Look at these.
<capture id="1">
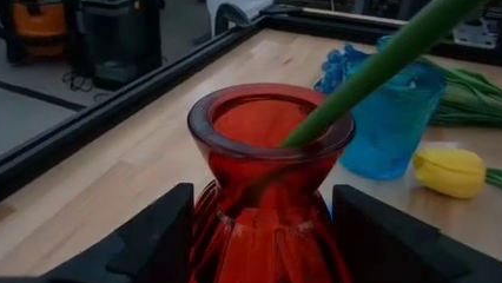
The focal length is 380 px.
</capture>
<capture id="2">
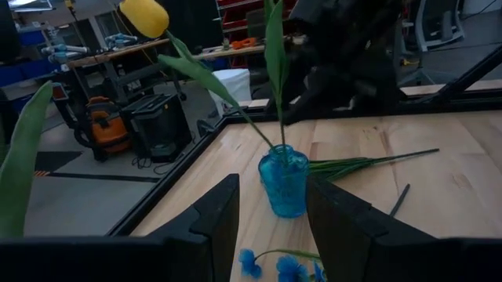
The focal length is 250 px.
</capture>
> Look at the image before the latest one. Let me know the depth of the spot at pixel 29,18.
Roughly 235.9 centimeters from the viewpoint.
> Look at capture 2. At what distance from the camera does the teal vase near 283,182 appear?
Approximately 33.5 centimeters.
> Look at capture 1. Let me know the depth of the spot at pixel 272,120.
Around 10.4 centimeters.
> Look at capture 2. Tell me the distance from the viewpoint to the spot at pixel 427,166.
That's 39.7 centimeters.
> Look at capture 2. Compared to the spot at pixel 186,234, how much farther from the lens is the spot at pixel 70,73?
By about 314.1 centimeters.
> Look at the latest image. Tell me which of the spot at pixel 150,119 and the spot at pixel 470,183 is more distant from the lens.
The spot at pixel 150,119 lies farther out.
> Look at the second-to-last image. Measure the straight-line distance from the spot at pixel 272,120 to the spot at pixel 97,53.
Roughly 238.6 centimeters.
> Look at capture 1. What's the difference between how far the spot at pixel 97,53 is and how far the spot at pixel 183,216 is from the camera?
By about 215.4 centimeters.
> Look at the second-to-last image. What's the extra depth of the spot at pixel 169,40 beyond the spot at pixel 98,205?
Just about 267.4 centimeters.
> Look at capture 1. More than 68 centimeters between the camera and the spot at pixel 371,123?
no
